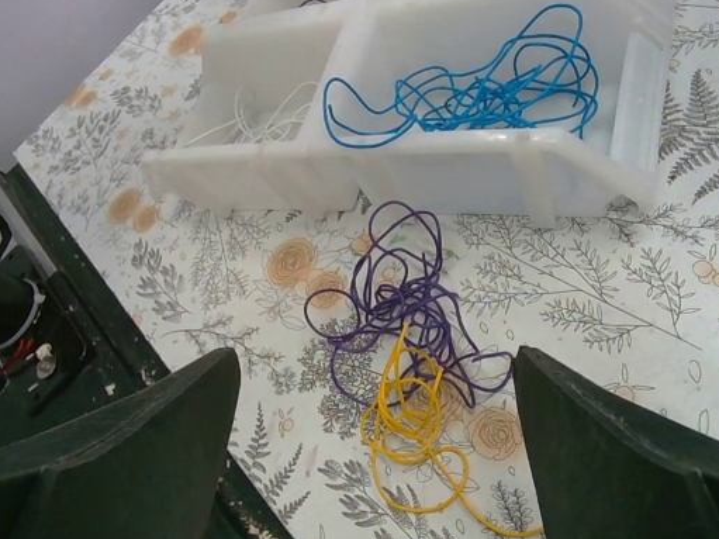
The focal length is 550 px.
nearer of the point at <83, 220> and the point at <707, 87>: the point at <707, 87>
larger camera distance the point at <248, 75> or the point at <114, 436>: the point at <248, 75>
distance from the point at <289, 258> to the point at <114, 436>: 31cm
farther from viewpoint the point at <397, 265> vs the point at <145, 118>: the point at <145, 118>
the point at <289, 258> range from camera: 40cm
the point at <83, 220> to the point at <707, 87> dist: 52cm
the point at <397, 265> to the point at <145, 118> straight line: 36cm
